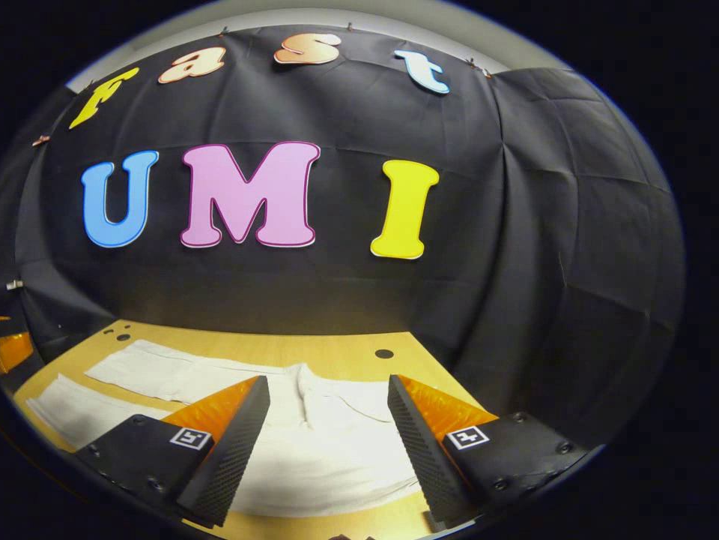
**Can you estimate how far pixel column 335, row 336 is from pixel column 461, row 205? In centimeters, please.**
62.2cm

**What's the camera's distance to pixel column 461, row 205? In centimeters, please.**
68.3cm

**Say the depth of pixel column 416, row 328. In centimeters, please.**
84.6cm

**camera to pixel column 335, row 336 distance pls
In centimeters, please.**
74.6cm

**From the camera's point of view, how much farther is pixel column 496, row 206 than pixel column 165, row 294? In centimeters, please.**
16.3cm

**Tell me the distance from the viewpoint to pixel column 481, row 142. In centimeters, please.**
61.7cm

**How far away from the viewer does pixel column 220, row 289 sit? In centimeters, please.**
56.8cm

